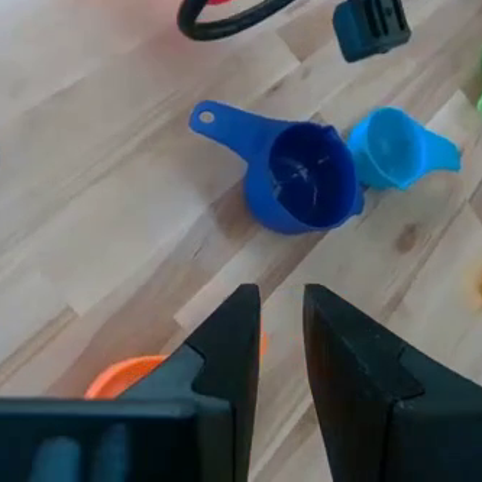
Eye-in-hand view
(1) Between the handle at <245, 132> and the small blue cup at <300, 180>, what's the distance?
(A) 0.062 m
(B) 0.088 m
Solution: B
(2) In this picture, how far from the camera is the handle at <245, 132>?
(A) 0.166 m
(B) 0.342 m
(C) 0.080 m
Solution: B
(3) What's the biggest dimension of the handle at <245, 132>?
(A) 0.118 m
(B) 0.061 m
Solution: B
